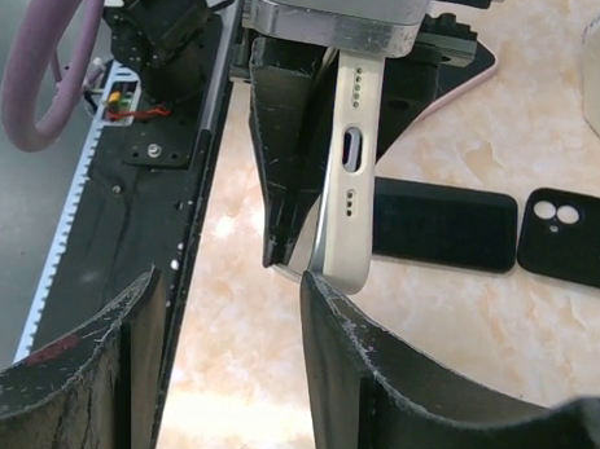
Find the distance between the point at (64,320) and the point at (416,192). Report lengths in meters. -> 0.329 m
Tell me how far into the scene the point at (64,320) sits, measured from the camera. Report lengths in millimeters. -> 478 mm
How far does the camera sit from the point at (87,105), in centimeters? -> 58.1 cm
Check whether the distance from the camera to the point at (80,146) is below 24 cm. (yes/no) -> No
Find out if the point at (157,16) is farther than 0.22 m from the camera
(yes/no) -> Yes
